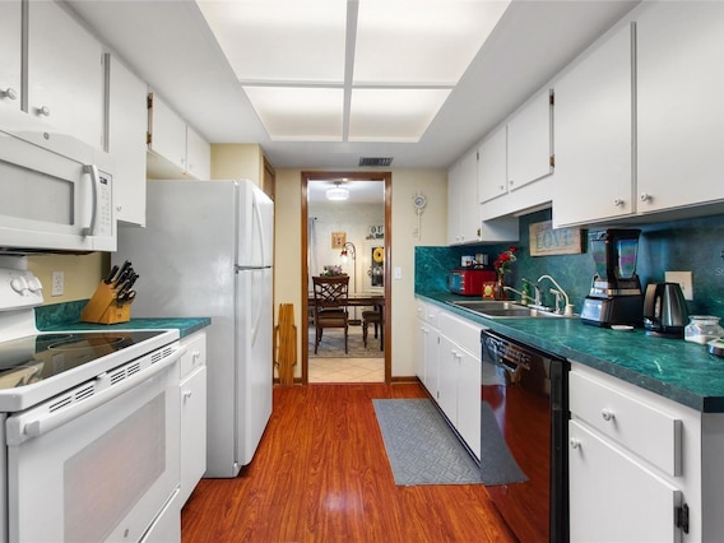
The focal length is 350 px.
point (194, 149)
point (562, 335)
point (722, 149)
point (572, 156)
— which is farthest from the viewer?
point (194, 149)

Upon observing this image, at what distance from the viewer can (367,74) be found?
2.02 m

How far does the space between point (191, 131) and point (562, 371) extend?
8.58 feet

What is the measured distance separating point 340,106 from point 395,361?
2415 mm

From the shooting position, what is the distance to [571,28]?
4.87 feet

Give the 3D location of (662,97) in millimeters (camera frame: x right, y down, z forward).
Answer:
(1033, -600, 1226)

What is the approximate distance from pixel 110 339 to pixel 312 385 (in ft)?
7.95

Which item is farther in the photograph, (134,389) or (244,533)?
(244,533)

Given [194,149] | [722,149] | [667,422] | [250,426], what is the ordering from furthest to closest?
[194,149] > [250,426] > [722,149] > [667,422]

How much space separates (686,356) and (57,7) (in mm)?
2440

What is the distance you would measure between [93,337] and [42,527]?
28.3 inches

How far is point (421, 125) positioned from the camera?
8.93ft

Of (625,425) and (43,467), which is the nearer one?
(43,467)

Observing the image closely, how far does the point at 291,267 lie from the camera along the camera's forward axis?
3.50 metres

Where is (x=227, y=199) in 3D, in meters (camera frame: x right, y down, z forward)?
(-0.76, -0.41, 1.95)

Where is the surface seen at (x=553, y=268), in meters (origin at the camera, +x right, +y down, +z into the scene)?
(1.26, -0.02, 2.33)

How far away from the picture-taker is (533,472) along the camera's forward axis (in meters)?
1.34

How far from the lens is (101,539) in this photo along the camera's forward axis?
3.10ft

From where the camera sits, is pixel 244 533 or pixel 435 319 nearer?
pixel 244 533

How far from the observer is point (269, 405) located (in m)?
2.61

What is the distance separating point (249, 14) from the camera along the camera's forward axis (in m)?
1.55

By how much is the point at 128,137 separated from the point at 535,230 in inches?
101

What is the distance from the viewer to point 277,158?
3.20 metres
